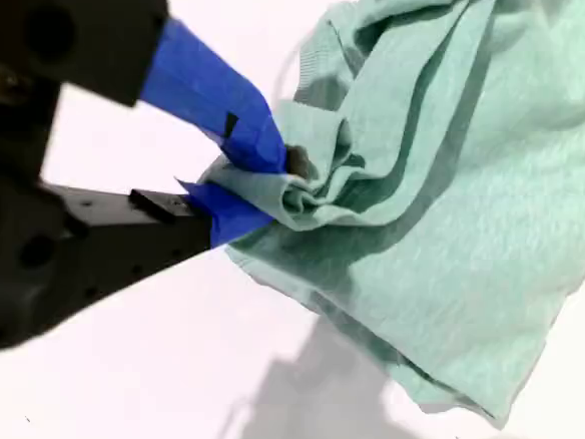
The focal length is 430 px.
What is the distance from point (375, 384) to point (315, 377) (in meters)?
0.028

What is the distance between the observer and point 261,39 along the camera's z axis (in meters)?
0.225

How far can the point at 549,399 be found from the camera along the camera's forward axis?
12.7 centimetres

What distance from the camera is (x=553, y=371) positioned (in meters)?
0.127

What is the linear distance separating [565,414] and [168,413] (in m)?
0.184

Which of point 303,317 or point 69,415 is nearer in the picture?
point 303,317

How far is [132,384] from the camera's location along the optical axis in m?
0.252

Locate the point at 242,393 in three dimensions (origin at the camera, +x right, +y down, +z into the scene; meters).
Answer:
(-0.022, 0.088, 0.203)

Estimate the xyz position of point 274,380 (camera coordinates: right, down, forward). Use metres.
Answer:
(-0.007, 0.078, 0.193)

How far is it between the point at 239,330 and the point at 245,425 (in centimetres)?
4.5

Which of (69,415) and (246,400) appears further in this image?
(69,415)

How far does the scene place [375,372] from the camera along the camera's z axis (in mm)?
164

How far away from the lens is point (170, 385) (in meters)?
0.233

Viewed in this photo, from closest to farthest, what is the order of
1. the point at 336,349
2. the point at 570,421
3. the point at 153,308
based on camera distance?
the point at 570,421
the point at 336,349
the point at 153,308

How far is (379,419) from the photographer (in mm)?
161

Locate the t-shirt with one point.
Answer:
[460, 186]

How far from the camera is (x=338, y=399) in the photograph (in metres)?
0.173

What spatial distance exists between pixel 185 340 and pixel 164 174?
10.4 centimetres
